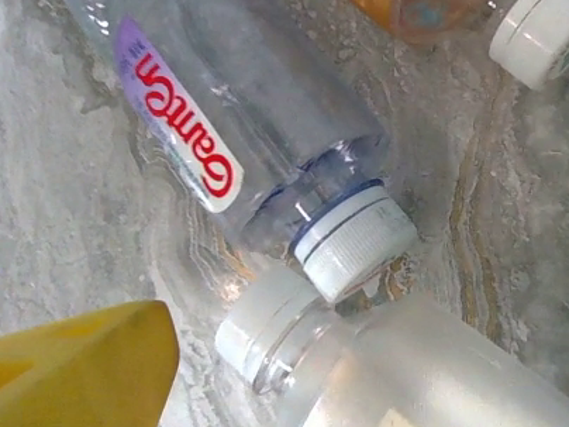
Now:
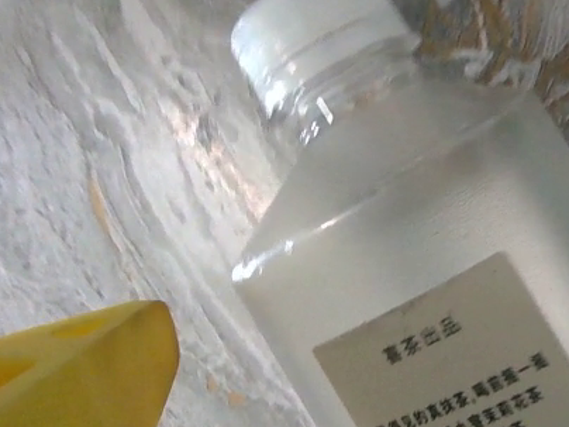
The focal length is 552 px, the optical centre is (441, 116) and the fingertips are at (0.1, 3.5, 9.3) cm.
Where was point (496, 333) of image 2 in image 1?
out of view
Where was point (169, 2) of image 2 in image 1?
[187, 290]
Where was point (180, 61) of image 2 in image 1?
[193, 333]
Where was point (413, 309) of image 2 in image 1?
out of view
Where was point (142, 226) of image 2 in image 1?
out of view
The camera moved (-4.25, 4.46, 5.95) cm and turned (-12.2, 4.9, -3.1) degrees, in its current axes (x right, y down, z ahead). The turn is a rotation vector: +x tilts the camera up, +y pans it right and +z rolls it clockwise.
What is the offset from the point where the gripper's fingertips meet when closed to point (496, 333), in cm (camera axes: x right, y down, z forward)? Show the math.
In image 1: out of view, so can't triangulate
Depth ≈ 7.4 cm
Right of the camera = (x - centre x) × depth / focal length = (496 - 441) × 7.4 / 552 = 0.7 cm
Down from the camera = (y - centre y) × depth / focal length = (333 - 116) × 7.4 / 552 = 2.9 cm
Offset = (right, down, depth) - fingertips = (0.7, 2.9, 7.4) - (0.1, 3.5, 9.3) = (0.6, -0.6, -1.9) cm
Would the fingertips close on that exact spot? maybe
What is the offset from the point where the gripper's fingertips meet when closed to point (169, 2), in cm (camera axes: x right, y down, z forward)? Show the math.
In image 1: (187, 290)
Lens distortion: small
Without the rotation = (187, 290) rotated by (12.2, -4.9, 3.1) degrees = (133, 157)
Shift in y = 157 - 2 = 155 px
Pixels from centre = 157 - 116 = 41 px
Depth = (focal length × move down - pixels from centre × move ahead) / shift = (552 × 4.46 - 41 × 5.95) / 155 = (2461.92 - 243.95) / 155 = 2217.97 / 155 = 14.3 cm
Right of the camera = (x - centre x) × depth / focal length = (169 - 441) × 14.3 / 552 = -7.0 cm
Down from the camera = (y - centre y) × depth / focal length = (2 - 116) × 14.3 / 552 = -3.0 cm
Offset = (right, down, depth) - fingertips = (-7.0, -3.0, 14.3) - (0.1, 3.5, 9.3) = (-7.1, -6.5, 5.0) cm
Would the fingertips close on that exact spot? no
